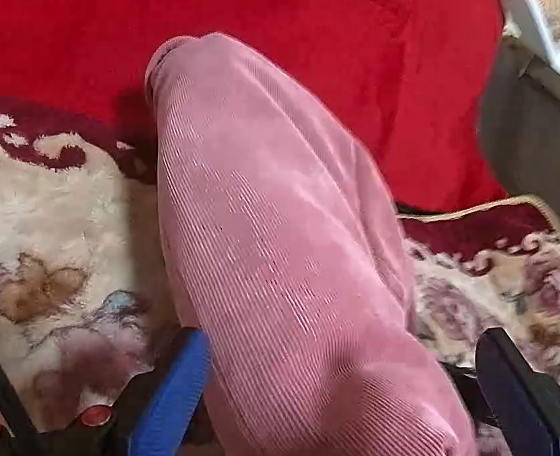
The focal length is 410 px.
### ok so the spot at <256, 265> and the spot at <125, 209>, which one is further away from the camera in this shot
the spot at <125, 209>

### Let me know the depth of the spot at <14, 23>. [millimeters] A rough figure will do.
286 millimeters

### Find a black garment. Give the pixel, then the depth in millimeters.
I can't see the black garment here.

